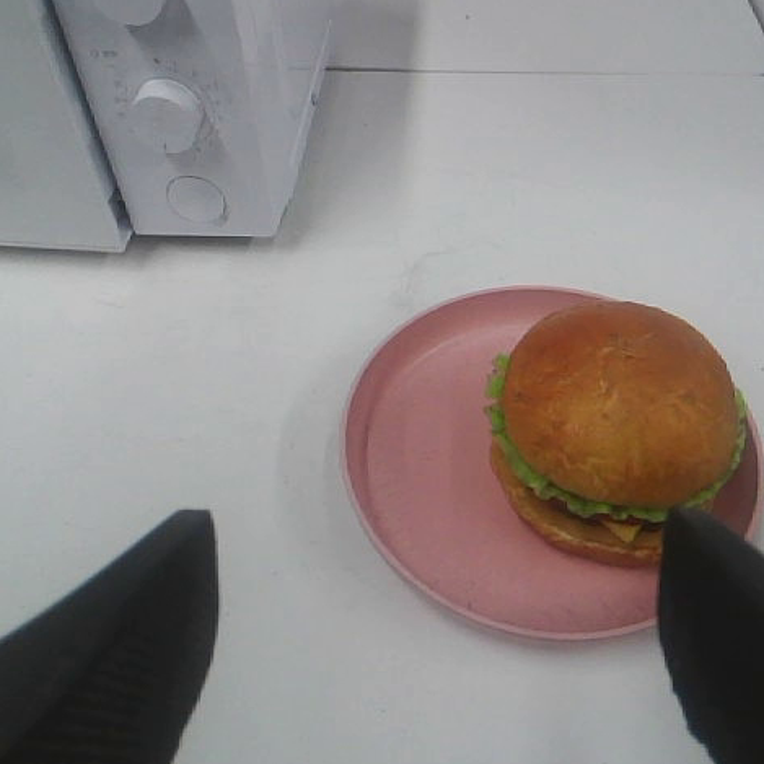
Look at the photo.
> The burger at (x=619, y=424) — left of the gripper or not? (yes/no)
no
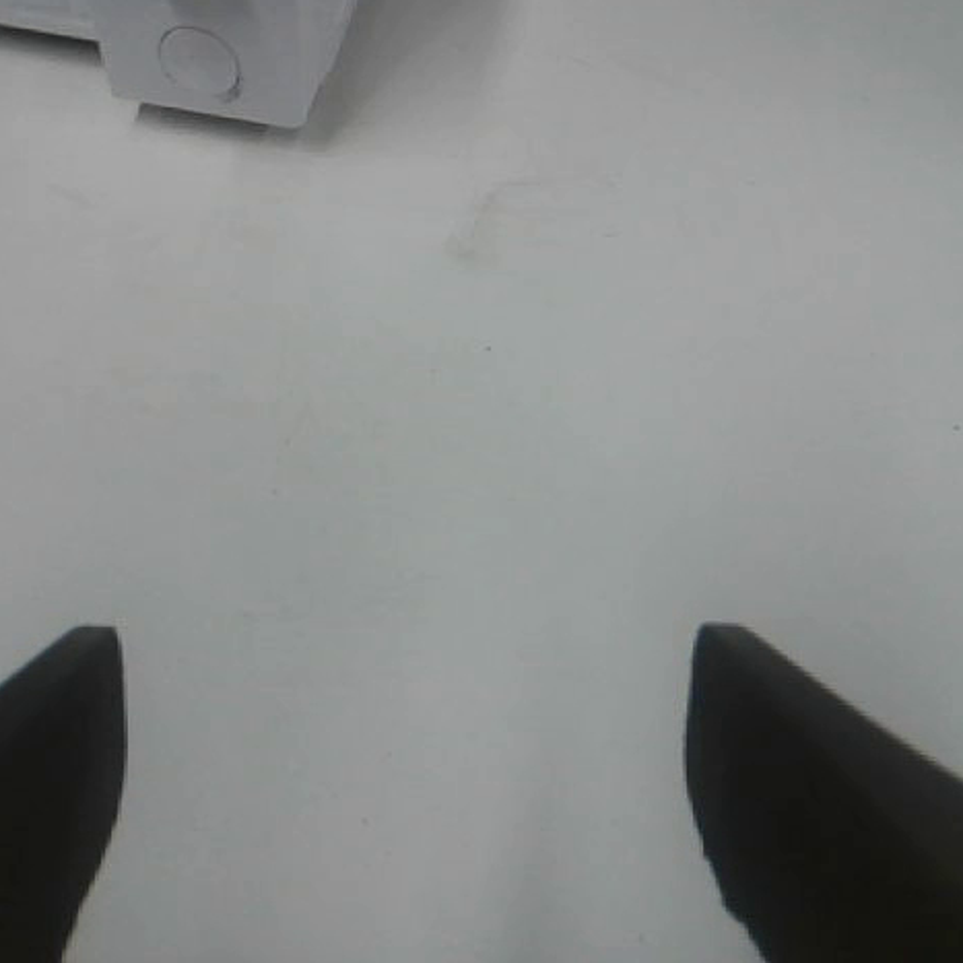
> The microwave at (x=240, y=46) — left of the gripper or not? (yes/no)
yes
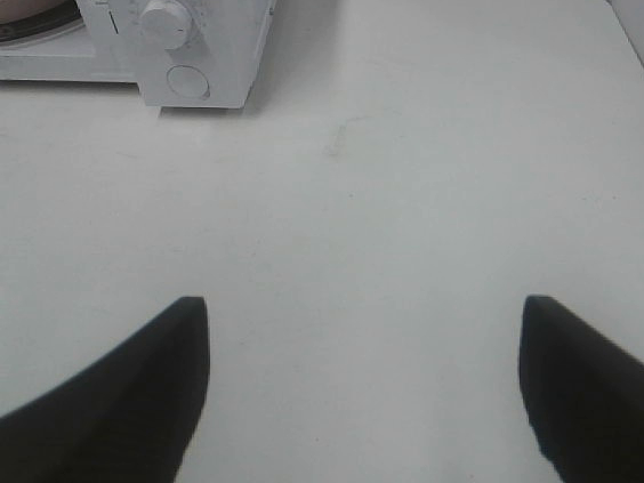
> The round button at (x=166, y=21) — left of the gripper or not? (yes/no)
yes
